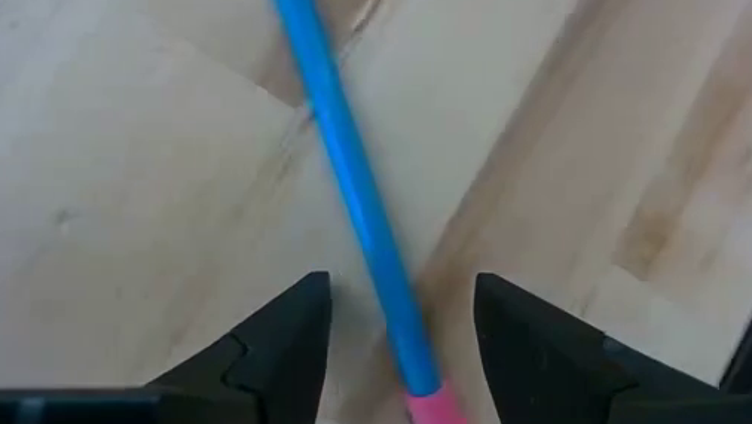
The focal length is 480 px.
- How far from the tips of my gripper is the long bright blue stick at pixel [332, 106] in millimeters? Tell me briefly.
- 46 mm, roughly.
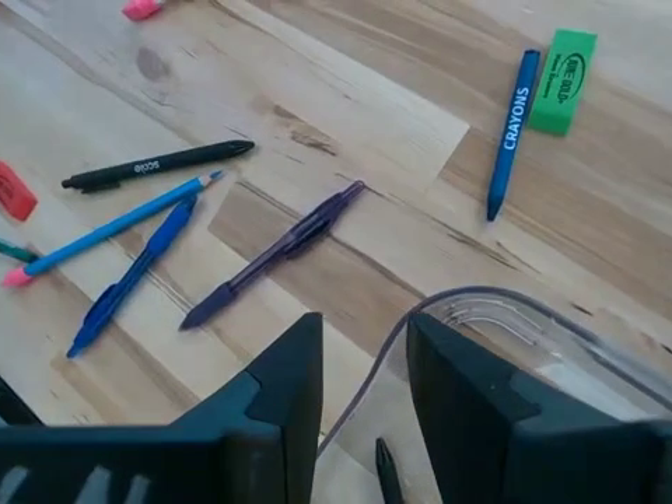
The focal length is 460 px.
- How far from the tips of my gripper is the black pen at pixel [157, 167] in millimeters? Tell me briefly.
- 231 mm, roughly.
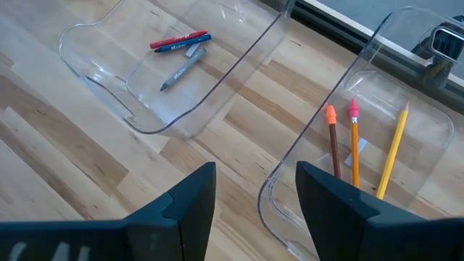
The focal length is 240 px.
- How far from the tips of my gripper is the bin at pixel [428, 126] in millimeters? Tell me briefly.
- 309 mm, roughly.
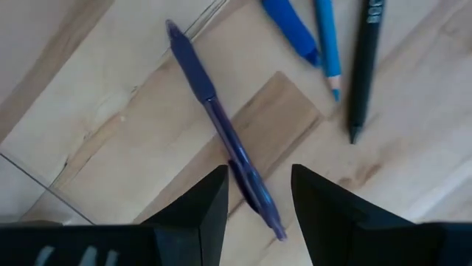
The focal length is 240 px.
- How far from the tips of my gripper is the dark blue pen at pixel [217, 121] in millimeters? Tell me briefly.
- 46 mm, roughly.
